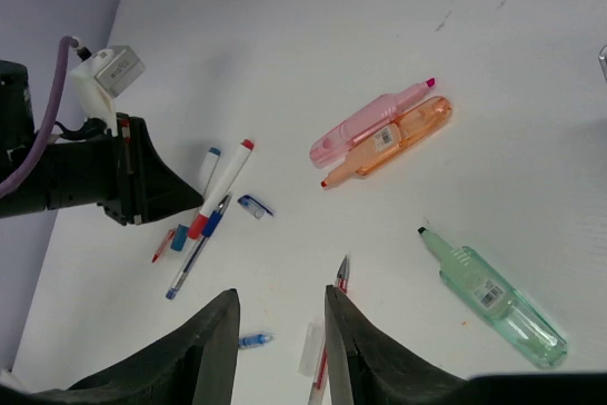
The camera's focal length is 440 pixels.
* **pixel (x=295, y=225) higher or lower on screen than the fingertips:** Higher.
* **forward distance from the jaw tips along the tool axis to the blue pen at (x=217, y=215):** 23.1 centimeters.
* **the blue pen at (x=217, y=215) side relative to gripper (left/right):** Left.
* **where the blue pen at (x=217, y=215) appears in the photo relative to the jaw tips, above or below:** Above.
